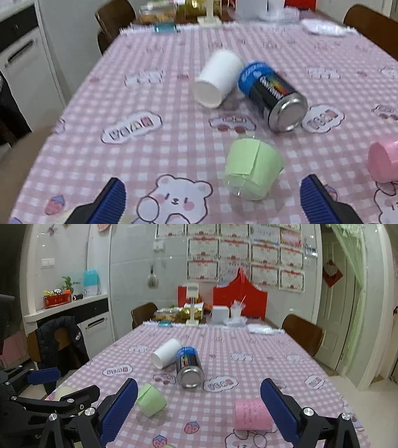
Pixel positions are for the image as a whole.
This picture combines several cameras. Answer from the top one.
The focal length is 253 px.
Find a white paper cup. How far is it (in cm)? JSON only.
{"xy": [218, 83], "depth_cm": 37.9}
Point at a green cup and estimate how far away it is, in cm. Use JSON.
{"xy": [253, 173], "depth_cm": 23.3}
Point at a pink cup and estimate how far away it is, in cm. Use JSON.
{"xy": [396, 160], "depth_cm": 23.5}
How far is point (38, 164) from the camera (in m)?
0.291
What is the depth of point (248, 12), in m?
0.844
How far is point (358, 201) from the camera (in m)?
0.248
